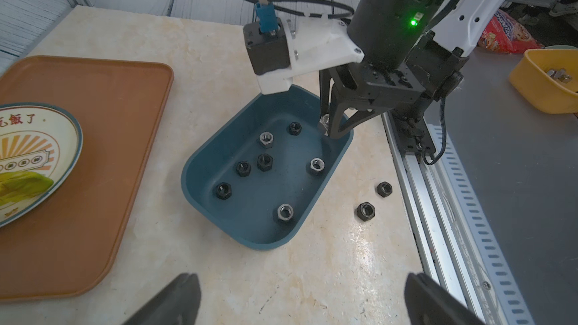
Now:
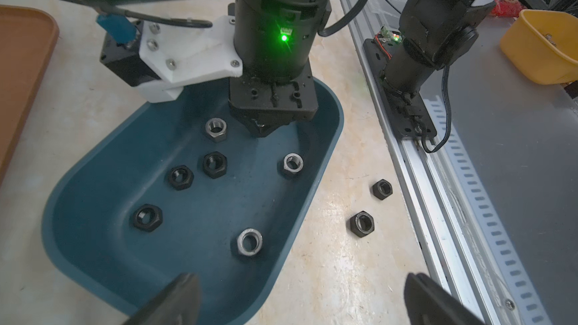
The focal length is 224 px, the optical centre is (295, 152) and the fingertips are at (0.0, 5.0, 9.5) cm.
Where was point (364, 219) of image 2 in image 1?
[367, 207]
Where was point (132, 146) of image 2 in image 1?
[220, 145]
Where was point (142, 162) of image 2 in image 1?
[223, 157]
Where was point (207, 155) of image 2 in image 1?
[260, 155]
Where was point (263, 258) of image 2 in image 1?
[291, 223]
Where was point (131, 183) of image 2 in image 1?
[215, 169]
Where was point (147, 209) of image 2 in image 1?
[224, 185]
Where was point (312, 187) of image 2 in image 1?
[325, 180]
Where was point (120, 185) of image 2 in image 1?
[210, 169]
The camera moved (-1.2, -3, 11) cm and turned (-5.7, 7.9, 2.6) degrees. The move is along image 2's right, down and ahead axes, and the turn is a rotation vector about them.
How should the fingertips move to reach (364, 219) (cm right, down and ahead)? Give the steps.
Same point in image 1: (367, 207)
Lens distortion: small
With the camera's turn undone = (367, 207) rotated by (5.7, -7.9, -2.6) degrees = (335, 180)
Parallax in y = 180 - 219 = -39 px
Pixels from centre = 180 - 152 = 28 px
Depth = (focal length * move down - pixels from centre * move ahead) / parallax = (224 * (-3) - 28 * 11) / (-39) = (-672 - 308) / (-39) = -980 / (-39) = 25.1 cm
Right of the camera ≈ 7.7 cm
Down from the camera ≈ 7.0 cm
From the fingertips = (right, down, depth) - fingertips = (7.7, 7.0, 25.1) - (0.0, 5.0, 9.5) = (7.7, 2.0, 15.6) cm
Between the fingers? no
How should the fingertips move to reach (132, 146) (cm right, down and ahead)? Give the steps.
Same point in image 1: (220, 145)
Lens distortion: small
With the camera's turn undone = (220, 145) rotated by (5.7, -7.9, -2.6) degrees = (182, 126)
Parallax in x = 182 - 132 = 50 px
Pixels from centre = 182 - 295 = -113 px
Depth = (focal length * move right - pixels from centre * move ahead) / parallax = (224 * (-1.2) - (-113) * 11) / 50 = (-268.8 - (-1243)) / 50 = 974.2 / 50 = 19.5 cm
Right of the camera = (x - centre x) * depth / focal length = (132 - 295) * 19.5 / 224 = -14.2 cm
Down from the camera = (y - centre y) * depth / focal length = (146 - 152) * 19.5 / 224 = -0.5 cm
From the fingertips = (right, down, depth) - fingertips = (-14.2, -0.5, 19.5) - (0.0, 5.0, 9.5) = (-14.2, -5.5, 10.0) cm
Between the fingers? no
